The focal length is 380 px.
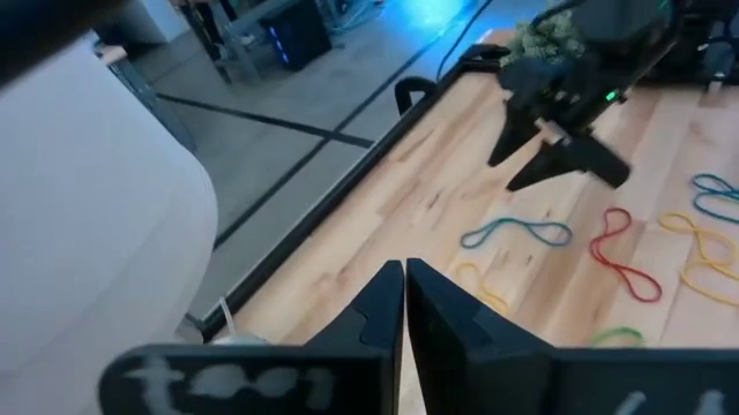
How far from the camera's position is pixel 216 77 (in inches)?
159.60

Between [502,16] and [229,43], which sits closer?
[502,16]

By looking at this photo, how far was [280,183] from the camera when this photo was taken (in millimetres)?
2272

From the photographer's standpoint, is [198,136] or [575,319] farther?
[198,136]

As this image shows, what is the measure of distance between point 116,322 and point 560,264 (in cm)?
42.2

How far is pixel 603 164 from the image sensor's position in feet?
1.099

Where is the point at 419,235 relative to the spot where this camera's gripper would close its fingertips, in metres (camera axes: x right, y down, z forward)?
(0.056, 0.015, 0.412)

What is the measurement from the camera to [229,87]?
3.744 meters

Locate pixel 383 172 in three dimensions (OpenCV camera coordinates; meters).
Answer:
(0.020, -0.067, 0.645)

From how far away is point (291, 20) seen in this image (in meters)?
3.270

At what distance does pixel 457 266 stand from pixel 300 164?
6.573 ft

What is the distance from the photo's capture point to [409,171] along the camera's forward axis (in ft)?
2.049

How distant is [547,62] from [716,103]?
35.3 cm

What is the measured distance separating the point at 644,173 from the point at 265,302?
1.752 feet

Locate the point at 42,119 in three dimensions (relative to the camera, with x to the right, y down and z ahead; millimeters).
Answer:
(-149, -42, 167)

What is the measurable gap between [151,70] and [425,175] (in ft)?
18.727

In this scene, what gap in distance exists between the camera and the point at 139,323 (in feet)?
0.676

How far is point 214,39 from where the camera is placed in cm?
361.8

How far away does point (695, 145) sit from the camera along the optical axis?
1.587 feet

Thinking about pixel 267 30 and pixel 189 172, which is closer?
pixel 189 172

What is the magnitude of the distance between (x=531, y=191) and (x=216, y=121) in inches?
127.50

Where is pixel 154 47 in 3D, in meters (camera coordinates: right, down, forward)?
(-3.133, -2.356, 5.320)

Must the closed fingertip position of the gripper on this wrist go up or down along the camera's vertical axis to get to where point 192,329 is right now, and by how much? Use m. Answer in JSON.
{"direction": "down", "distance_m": 0.097}

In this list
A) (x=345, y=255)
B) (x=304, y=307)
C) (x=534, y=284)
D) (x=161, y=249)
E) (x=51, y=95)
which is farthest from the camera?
(x=345, y=255)

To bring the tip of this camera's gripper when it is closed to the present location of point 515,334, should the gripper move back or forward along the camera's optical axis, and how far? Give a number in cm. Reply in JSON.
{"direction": "back", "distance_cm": 4.7}

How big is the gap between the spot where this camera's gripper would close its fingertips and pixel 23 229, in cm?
16.2

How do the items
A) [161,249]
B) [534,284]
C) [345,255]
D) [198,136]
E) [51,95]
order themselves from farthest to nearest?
[198,136] > [345,255] > [534,284] > [161,249] > [51,95]
